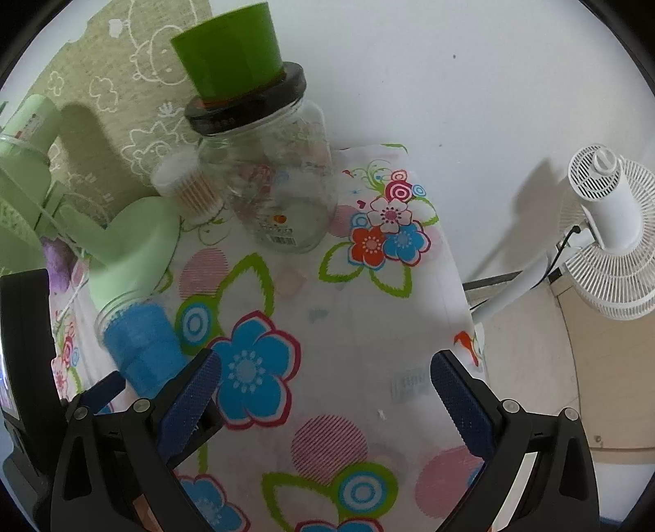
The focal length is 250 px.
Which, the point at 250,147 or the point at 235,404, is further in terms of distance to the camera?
the point at 235,404

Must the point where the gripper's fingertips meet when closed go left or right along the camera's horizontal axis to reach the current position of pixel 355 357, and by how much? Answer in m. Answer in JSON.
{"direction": "right", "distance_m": 0.020}

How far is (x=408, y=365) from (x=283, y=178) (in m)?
0.149

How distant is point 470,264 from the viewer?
0.641 m

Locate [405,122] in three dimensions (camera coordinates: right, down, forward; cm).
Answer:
(9.6, -18.9, 24.8)

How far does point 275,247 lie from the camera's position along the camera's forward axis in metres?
0.207

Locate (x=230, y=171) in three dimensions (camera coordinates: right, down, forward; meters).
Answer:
(-0.055, -0.063, 0.130)

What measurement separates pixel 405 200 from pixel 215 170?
170 mm

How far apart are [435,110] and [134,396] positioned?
0.456 m

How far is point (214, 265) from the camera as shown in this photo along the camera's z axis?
224 millimetres

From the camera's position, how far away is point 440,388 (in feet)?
0.317

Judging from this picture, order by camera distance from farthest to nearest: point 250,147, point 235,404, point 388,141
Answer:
1. point 388,141
2. point 235,404
3. point 250,147

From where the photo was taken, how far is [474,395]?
7.1 centimetres

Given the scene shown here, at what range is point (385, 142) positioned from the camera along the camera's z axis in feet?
0.901

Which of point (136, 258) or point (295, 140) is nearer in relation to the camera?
point (295, 140)

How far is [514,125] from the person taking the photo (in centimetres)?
23.1

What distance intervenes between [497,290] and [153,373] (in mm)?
1090

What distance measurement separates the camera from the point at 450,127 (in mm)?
252

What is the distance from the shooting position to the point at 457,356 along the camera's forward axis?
6.37 inches

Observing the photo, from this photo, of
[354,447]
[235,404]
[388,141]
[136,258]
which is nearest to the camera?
[354,447]

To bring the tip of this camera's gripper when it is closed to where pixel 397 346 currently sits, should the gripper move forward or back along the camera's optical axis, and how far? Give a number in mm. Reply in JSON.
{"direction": "forward", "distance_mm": 44}

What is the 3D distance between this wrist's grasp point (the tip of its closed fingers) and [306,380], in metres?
0.058

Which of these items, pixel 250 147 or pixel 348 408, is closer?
pixel 250 147

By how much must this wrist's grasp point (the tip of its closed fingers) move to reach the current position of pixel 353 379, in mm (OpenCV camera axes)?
(19, 34, 38)

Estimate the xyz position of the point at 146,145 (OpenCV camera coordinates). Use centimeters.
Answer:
(-21.5, -16.1, 21.3)

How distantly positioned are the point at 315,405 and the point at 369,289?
0.096 metres

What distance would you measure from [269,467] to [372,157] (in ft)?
1.020
